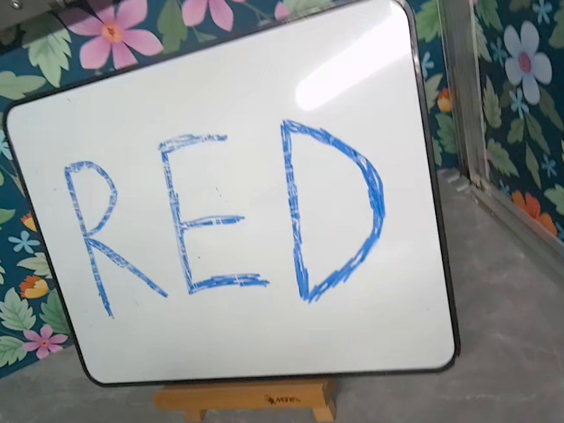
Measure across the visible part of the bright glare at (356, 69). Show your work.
Physical size ≈ 9.5 cm
Opposite edges: (306, 110), (408, 29)
Size in the image = √((408 − 306)² + (110 − 29)²) = 130 px
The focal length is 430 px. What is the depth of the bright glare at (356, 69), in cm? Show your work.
Distance from the camera = focal length × physical size / size in the image = 430 × 9.5 / 130 = 31.4 cm
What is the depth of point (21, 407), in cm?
58.6
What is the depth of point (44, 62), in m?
0.48
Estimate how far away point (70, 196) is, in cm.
42.8
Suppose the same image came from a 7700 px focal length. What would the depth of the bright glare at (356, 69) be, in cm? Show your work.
Distance from the camera = focal length × physical size / size in the image = 7700 × 9.5 / 130 = 562.7 cm
